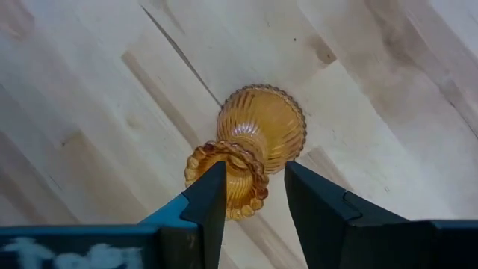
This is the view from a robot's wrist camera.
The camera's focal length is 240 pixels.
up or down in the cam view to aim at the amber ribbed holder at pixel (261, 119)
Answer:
up
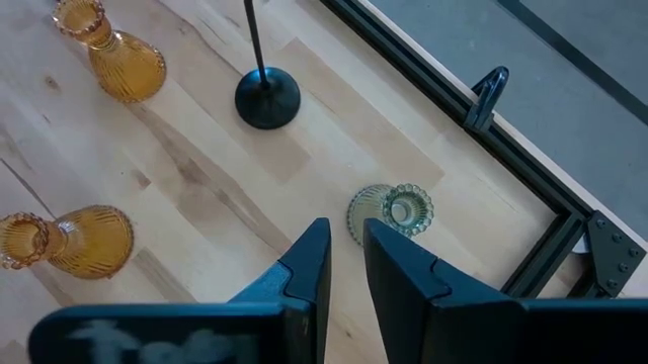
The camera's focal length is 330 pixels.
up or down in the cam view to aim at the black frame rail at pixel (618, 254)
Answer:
down
